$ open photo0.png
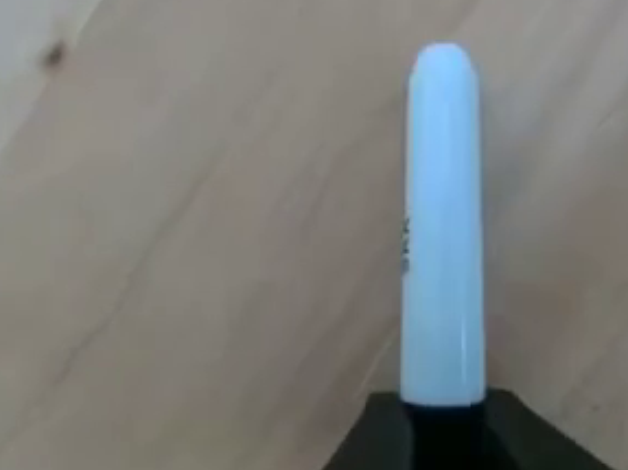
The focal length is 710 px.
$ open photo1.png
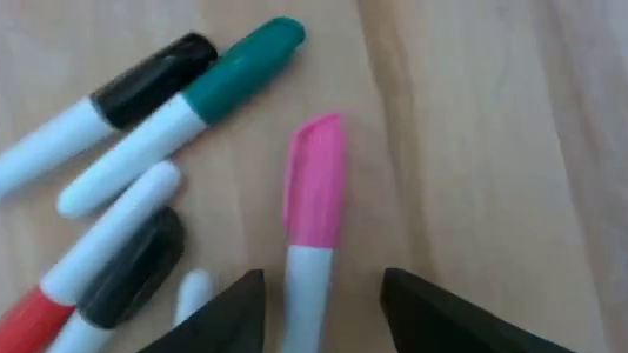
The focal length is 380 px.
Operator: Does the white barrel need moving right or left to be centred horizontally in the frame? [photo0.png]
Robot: left
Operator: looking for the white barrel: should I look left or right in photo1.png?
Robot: left
